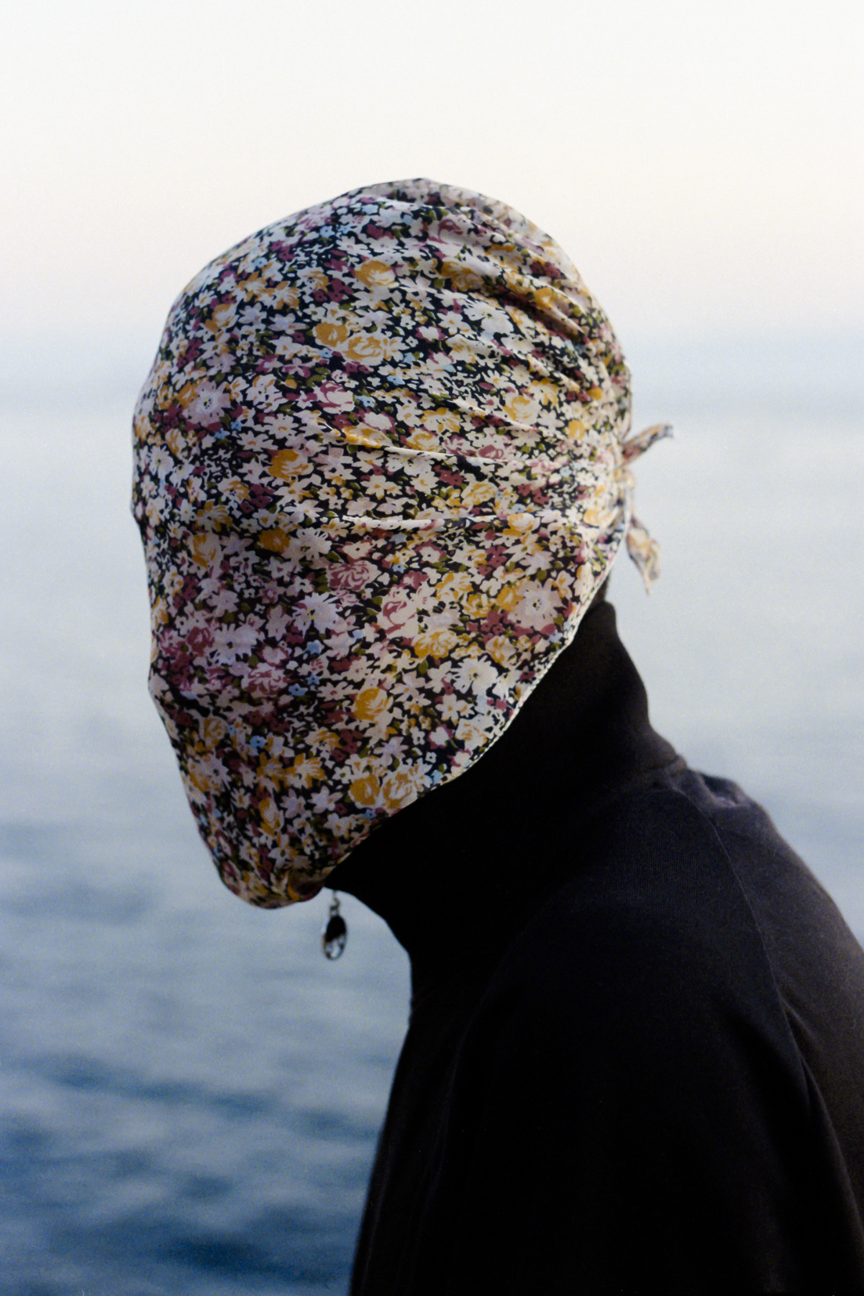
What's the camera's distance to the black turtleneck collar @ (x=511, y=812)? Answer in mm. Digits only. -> 660
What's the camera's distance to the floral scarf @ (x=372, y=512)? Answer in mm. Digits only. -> 670
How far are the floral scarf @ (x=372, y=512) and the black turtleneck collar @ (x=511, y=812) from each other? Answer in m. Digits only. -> 0.117
